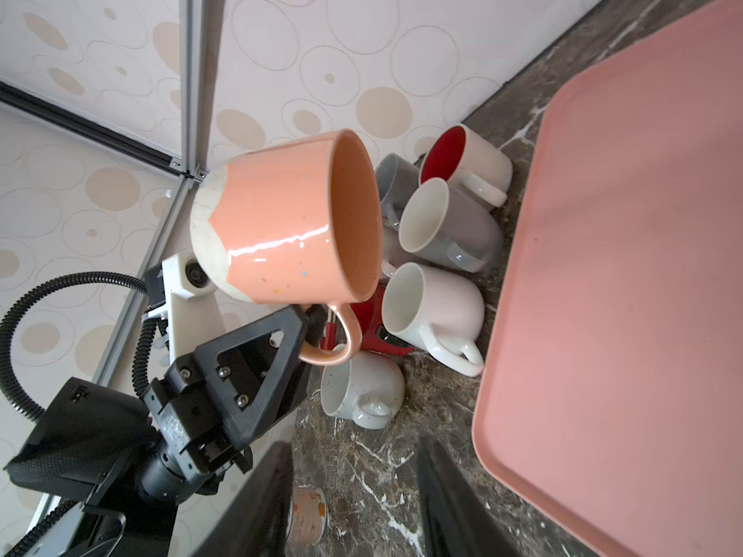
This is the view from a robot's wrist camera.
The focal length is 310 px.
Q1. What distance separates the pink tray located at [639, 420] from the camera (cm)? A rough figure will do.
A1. 21 centimeters

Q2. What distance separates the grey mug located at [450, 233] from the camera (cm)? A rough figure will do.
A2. 31 centimeters

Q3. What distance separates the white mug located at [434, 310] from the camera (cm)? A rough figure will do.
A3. 32 centimeters

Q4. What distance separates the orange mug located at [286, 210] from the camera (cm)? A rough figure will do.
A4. 14 centimeters

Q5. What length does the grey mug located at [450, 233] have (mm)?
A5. 114 millimeters

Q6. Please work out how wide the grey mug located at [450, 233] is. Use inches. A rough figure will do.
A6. 3 inches

